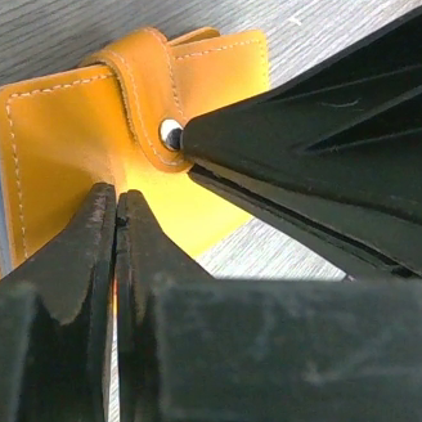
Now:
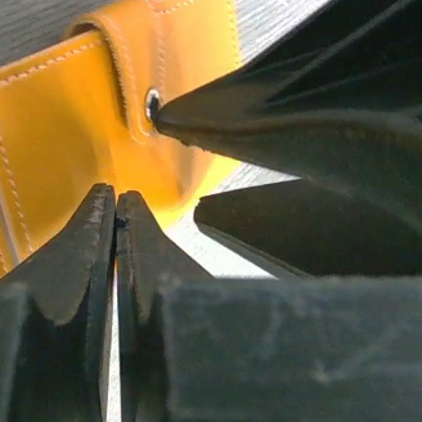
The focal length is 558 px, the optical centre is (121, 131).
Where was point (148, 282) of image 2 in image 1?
on the gripper
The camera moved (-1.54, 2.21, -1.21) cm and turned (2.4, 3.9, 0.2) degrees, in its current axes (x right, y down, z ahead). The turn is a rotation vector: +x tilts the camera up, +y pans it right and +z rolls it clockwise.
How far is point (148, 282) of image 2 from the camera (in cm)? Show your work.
Same point in image 1: it moves with the camera, so can't triangulate
Depth by eye ≈ 8.1 cm
